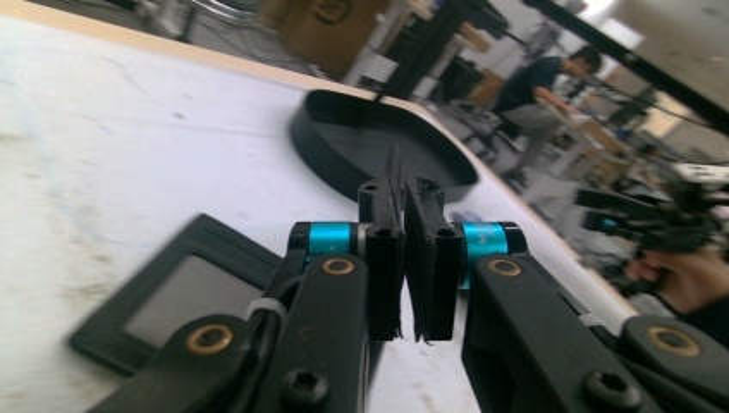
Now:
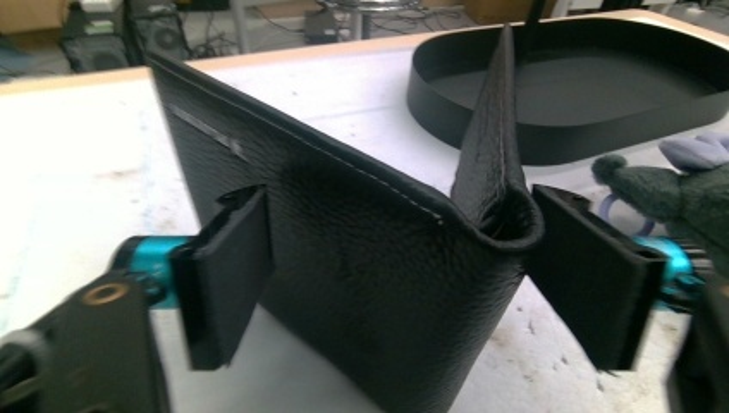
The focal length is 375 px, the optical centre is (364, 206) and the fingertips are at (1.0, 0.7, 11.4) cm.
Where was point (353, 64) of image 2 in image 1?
[237, 83]
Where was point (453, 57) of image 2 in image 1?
[324, 109]
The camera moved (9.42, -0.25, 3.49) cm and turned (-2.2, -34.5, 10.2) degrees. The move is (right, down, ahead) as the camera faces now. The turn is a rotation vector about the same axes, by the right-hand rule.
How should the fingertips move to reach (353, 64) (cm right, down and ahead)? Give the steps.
Same point in image 1: (237, 83)
Lens distortion: small
Corrected for the turn = (237, 83) rotated by (2.2, 34.5, -10.2) degrees = (448, 75)
Disparity in x = 448 − 353 = 95 px
Pixels from centre = 448 − 364 = 84 px
Depth = (focal length × move right − pixels from centre × move ahead) / disparity = (375 × 9.42 − 84 × 3.49) / 95 = (3532.5 − 293.16) / 95 = 3239.34 / 95 = 34.1 cm
Right of the camera = (x − centre x) × depth / focal length = (353 − 364) × 34.1 / 375 = -1.0 cm
Down from the camera = (y − centre y) × depth / focal length = (64 − 206) × 34.1 / 375 = -12.9 cm
From the fingertips = (right, down, depth) − fingertips = (-1.0, -12.9, 34.1) − (1.0, 0.7, 11.4) = (-2.0, -13.6, 22.7) cm
Is that point where the fingertips would close? no
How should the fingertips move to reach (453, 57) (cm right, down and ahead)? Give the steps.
Same point in image 1: (324, 109)
Lens distortion: small
Corrected for the turn = (324, 109) rotated by (2.2, 34.5, -10.2) degrees = (544, 69)
Disparity in x = 544 − 453 = 91 px
Pixels from centre = 544 − 364 = 180 px
Depth = (focal length × move right − pixels from centre × move ahead) / disparity = (375 × 9.42 − 180 × 3.49) / 91 = (3532.5 − 628.2) / 91 = 2904.3 / 91 = 31.9 cm
Right of the camera = (x − centre x) × depth / focal length = (453 − 364) × 31.9 / 375 = 7.6 cm
Down from the camera = (y − centre y) × depth / focal length = (57 − 206) × 31.9 / 375 = -12.7 cm
From the fingertips = (right, down, depth) − fingertips = (7.6, -12.7, 31.9) − (1.0, 0.7, 11.4) = (6.6, -13.4, 20.5) cm
Is that point where the fingertips would close? no
